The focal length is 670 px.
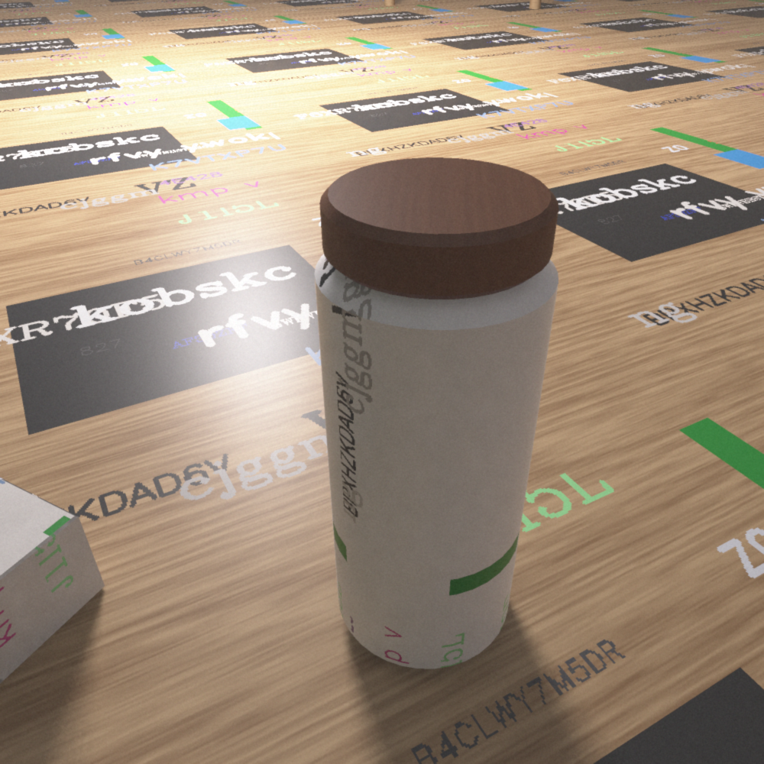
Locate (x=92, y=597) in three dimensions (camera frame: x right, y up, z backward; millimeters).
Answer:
(-107, -80, -249)

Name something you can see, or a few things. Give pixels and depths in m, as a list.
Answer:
- jar (432,393): 0.155 m

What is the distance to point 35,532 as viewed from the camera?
224 millimetres

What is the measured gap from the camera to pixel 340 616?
0.241m

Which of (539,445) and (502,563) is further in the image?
(539,445)

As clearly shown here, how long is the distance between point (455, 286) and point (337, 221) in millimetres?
30

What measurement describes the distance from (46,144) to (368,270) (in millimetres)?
736

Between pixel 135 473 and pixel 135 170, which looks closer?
pixel 135 473

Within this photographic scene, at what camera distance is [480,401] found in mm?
158

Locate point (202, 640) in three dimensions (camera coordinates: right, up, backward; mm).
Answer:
(-62, -90, -234)

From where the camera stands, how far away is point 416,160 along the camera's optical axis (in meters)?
0.177

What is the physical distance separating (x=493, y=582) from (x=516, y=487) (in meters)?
0.036

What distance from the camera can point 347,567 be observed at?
0.209 meters

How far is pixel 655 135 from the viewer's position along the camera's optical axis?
74.3 cm

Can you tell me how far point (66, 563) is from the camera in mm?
232

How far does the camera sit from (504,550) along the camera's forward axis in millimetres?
199

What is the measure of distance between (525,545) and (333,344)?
145mm
